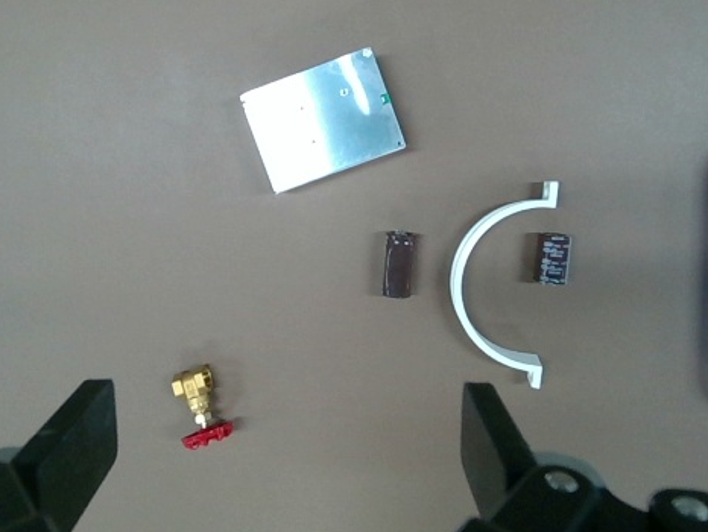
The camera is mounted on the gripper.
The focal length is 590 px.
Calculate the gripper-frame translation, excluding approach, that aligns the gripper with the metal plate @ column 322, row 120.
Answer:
0.7 cm to the right and 9.4 cm up
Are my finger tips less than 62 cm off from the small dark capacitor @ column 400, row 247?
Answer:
yes
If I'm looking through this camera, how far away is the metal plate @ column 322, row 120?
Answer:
around 54.9 cm
